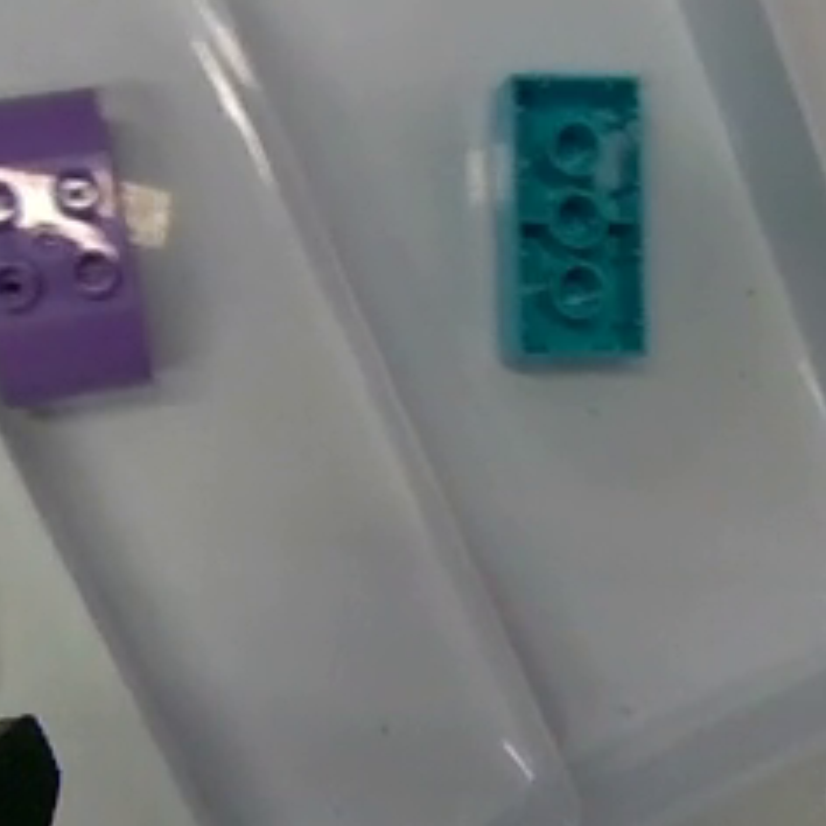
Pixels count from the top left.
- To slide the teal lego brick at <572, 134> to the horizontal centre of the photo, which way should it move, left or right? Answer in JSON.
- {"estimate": "left"}
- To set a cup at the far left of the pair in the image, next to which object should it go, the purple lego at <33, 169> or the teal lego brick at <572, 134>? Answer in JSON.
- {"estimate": "the purple lego"}
